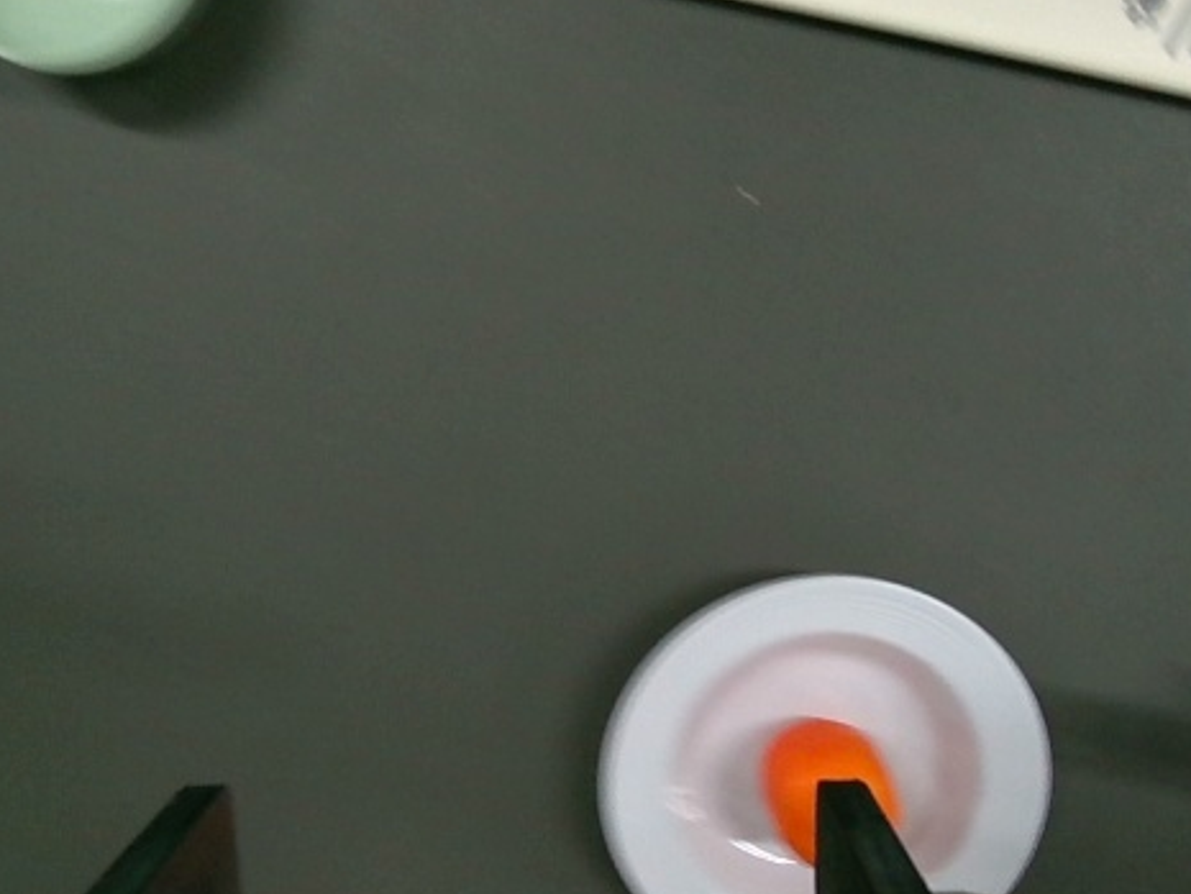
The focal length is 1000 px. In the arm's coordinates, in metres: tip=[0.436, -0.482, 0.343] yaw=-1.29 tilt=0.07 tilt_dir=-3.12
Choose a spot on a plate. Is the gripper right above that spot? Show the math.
Plate: pixel (872, 654)
Going straight down, the gripper lands at: (583, 491)
Offset right in the picture ≈ 0.144 m
Offset up in the picture ≈ -0.084 m
Picture right, in the arm's axes = (cos(yaw), sin(yaw)) = (cos(-1.29), sin(-1.29)) = (0.277, -0.961)
Picture up, in the arm's axes = (-sin(yaw), cos(yaw)) = (0.961, 0.277)
Move = offset right * picture right + offset up * picture up = 0.144 * (0.277, -0.961) + (-0.084) * (0.961, 0.277) = (-0.041, -0.162) m
Goal = tip + move = (0.436, -0.482) + (-0.041, -0.162) = (0.395, -0.644) m
Distance to move = sqrt((-0.041)^2 + (-0.162)^2) = 0.167 m
Lined up (within 0.02 m)? 0.167 >= 0.02, so no
